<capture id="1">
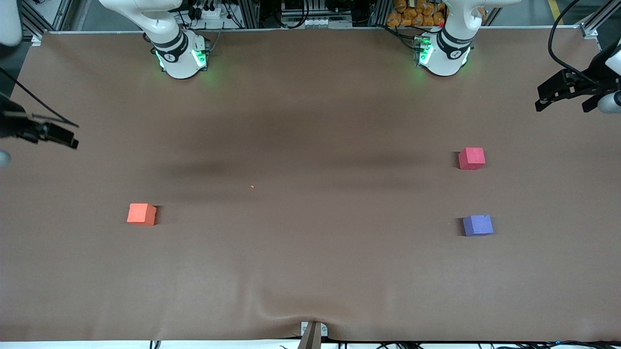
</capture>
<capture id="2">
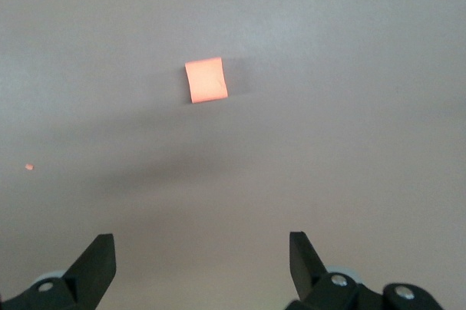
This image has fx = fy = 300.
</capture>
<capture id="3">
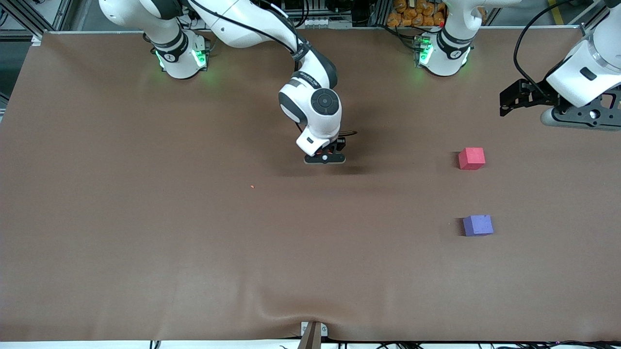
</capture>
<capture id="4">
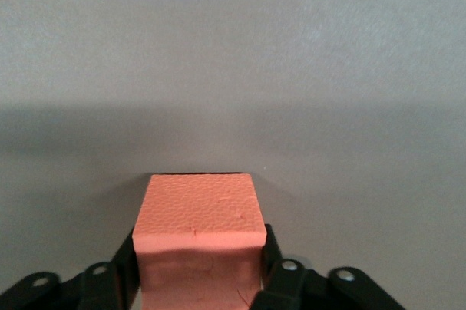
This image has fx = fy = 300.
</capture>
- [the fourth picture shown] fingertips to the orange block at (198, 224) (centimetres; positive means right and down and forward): (-0.1, -1.8, -2.4)
